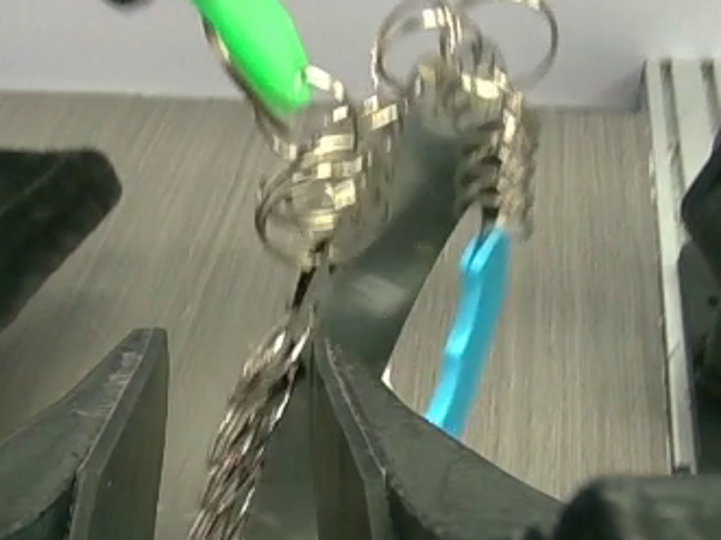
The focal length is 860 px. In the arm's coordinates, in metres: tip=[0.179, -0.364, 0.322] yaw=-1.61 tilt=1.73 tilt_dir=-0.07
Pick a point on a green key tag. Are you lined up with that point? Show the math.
Green key tag: at (262, 42)
Where the gripper would land if it went straight down: (234, 348)
Gap right in the image ≈ 0.015 m
Gap up in the image ≈ 0.001 m
Image right, in the arm's axes = (cos(yaw), sin(yaw)) = (cos(-1.61), sin(-1.61)) = (-0.039, -0.999)
Image up, in the arm's axes = (-sin(yaw), cos(yaw)) = (0.999, -0.039)
Move = gap right × image right + gap up × image up = 0.015 × (-0.039, -0.999) + 0.001 × (0.999, -0.039) = (0.000, -0.015) m
Target = tip + move = (0.179, -0.364) + (0.000, -0.015) = (0.179, -0.379) m
Length of the move = √(0.000² + (-0.015)²) = 0.015 m
Lined up (within 0.02 m)? 0.015 < 0.02, so yes
